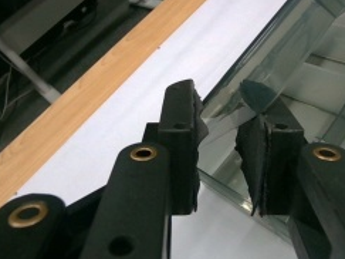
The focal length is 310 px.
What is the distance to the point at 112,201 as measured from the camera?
6.3 cm

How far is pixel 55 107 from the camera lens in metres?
0.384

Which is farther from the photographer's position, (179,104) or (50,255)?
(179,104)

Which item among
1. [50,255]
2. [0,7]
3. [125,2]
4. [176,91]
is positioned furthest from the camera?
[125,2]

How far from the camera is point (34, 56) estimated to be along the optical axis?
189.1cm

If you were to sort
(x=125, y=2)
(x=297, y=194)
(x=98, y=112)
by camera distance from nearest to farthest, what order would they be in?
(x=297, y=194), (x=98, y=112), (x=125, y=2)

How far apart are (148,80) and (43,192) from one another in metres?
0.141

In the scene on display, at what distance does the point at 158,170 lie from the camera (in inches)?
2.78

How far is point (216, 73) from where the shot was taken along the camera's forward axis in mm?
283

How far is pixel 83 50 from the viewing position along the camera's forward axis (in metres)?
1.772

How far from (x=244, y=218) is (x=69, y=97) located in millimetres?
274

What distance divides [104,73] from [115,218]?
1.141ft

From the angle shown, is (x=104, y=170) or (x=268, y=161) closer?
(x=268, y=161)

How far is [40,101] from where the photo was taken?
159.7 centimetres

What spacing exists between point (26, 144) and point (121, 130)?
0.458ft

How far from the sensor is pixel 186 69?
30.3 centimetres

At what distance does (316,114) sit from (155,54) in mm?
184

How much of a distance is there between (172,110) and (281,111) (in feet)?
0.107

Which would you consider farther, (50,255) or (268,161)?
(268,161)

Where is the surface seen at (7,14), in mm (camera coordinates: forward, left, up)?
(1442, 746, 521)

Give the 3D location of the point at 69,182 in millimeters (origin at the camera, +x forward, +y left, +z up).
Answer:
(275, 89, -46)

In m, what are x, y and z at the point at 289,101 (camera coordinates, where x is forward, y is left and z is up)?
(0.230, -0.090, 0.021)

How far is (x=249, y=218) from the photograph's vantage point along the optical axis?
7.62 inches
